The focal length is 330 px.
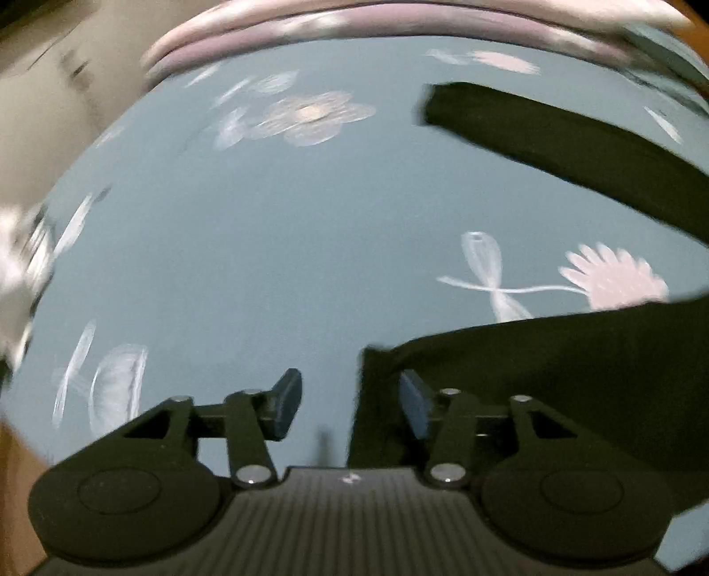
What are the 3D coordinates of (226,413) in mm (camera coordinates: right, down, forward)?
(-37, 34, 90)

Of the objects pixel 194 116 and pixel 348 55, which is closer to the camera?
pixel 194 116

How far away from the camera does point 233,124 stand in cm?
46.6

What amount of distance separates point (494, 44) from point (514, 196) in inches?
26.81

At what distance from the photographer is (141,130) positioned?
1.842 feet

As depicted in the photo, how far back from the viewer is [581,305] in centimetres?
23.0

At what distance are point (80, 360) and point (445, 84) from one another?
604mm

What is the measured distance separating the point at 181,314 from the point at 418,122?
37.3 centimetres

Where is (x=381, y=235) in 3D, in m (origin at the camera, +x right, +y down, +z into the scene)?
(0.027, -0.058, 0.292)

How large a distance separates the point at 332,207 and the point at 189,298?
0.541ft

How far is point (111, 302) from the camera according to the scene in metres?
0.301

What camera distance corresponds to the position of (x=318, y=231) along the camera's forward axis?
30.4 centimetres

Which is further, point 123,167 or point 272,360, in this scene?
point 123,167

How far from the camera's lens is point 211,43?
76.6cm

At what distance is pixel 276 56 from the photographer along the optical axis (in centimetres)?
68.1

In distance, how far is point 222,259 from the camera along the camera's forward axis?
0.305 metres

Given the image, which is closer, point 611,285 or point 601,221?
point 611,285
